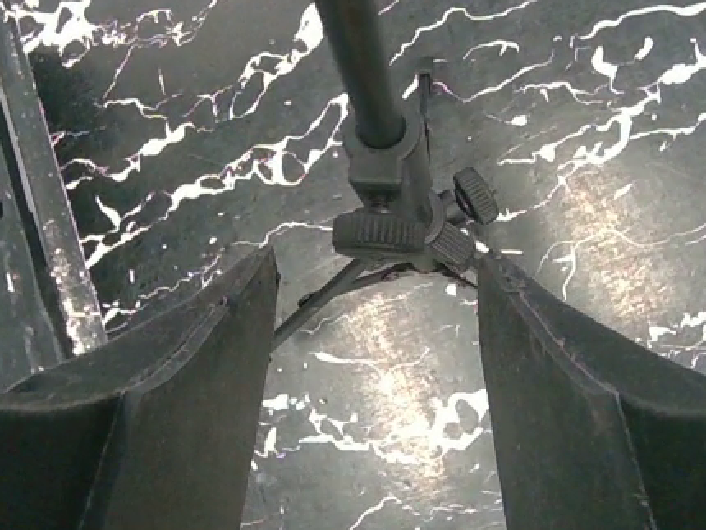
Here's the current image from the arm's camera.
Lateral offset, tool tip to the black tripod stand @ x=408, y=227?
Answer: Right: 8 mm.
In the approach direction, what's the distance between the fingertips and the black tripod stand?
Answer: 10 mm.
